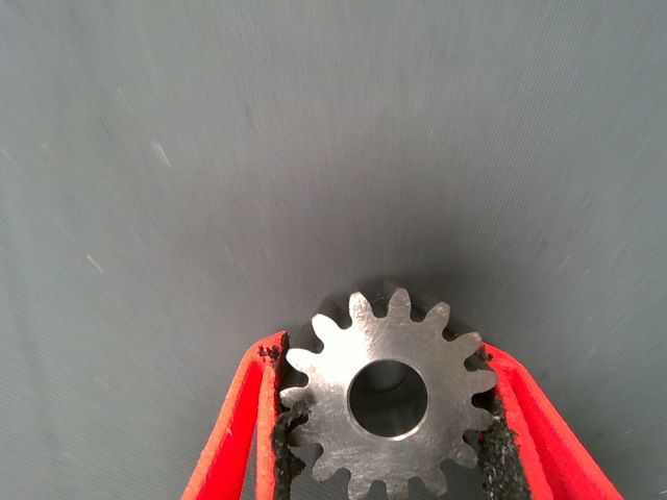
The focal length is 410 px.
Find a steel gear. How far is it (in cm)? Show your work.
Position in the image: (392, 453)
Opposite edges: (281, 391), (471, 396)
Size in pixels = sqrt((471 - 281)**2 + (396 - 391)**2) = 190 px
Physical size ~ 3.5 cm
Distance = focal length * physical size / size in pixels = 410 * 3.5 / 190 = 7.6 cm
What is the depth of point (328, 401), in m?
0.07
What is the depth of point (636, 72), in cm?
10.2
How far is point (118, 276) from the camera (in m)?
0.11
